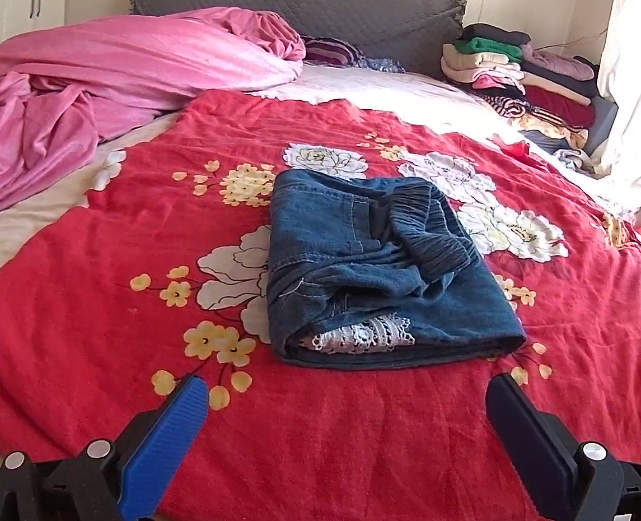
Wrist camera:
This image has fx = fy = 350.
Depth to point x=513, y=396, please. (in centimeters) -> 8.5 centimeters
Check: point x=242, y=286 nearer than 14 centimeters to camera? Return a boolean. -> false
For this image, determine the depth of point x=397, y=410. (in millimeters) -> 196 millimeters
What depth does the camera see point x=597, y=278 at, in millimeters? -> 315 millimeters
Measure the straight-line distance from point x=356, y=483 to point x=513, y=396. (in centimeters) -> 12.2 centimeters
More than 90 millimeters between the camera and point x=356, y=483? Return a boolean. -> true
